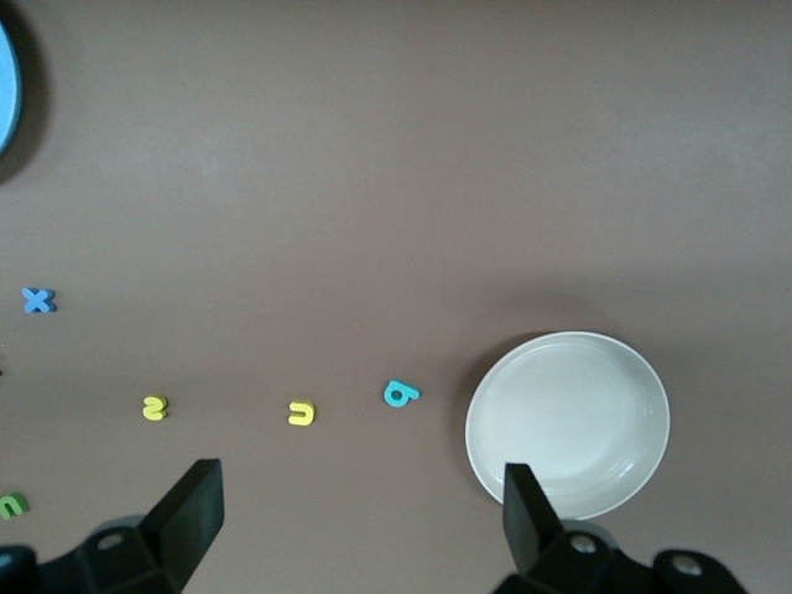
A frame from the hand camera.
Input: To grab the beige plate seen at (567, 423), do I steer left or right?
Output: right
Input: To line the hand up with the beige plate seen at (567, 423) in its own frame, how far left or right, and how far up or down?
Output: 0.183 metres right, then 0.102 metres down
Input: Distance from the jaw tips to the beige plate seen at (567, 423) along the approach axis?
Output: 0.305 metres
